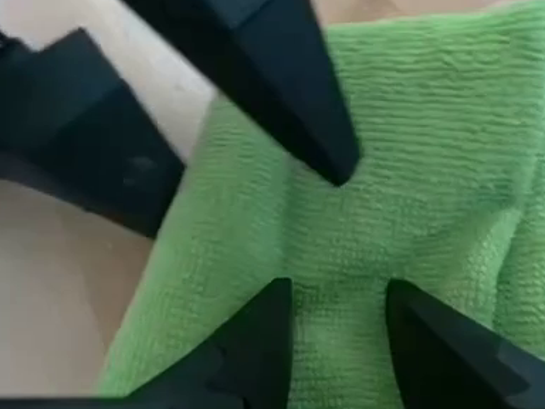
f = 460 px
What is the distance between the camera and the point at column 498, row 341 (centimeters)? I'd estimate 6.9 cm.
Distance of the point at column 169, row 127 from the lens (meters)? I'd say 0.162 m.
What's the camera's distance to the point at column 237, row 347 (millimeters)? 69 mm.
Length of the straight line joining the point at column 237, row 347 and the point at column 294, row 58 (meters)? Just about 0.059 m.
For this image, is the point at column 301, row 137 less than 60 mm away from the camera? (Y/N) N
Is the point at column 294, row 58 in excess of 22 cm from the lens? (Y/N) N
